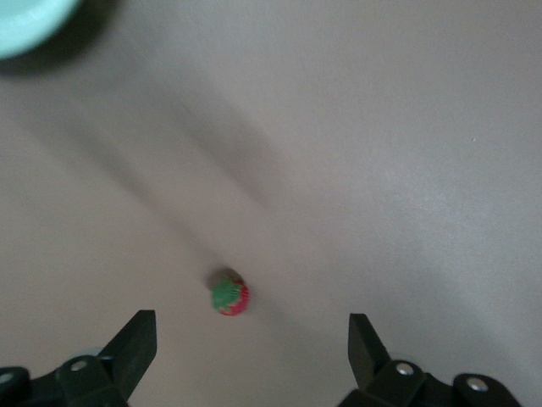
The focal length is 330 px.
(1) What movement along the gripper's own three axes takes its tips to the pale mint-green plate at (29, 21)? Tell me briefly.
Solution: 16.0 cm to the left, 18.5 cm up and 8.0 cm forward.
